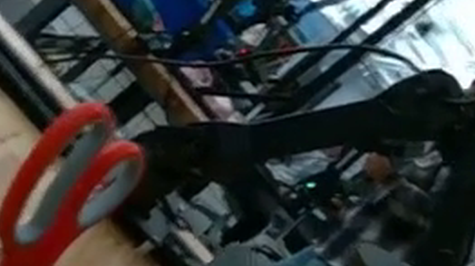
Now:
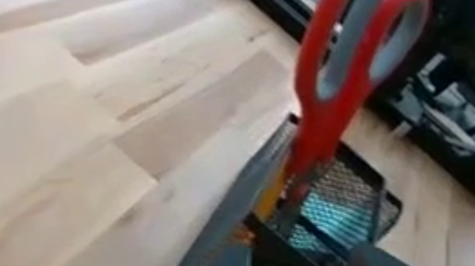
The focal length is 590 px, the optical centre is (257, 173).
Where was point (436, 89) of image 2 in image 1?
[187, 207]
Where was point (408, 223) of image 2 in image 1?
out of view
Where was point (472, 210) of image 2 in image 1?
out of view
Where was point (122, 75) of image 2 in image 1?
out of view
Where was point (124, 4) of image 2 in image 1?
out of view
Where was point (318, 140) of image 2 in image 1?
out of view
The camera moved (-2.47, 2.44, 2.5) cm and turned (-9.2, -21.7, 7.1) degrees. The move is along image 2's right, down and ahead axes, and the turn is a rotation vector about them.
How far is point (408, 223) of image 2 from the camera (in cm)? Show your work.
Match in image 1: out of view, so can't triangulate
Depth by eye ≈ 52.5 cm
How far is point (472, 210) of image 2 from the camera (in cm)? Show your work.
Match in image 1: out of view, so can't triangulate
Depth by eye ≈ 64.9 cm
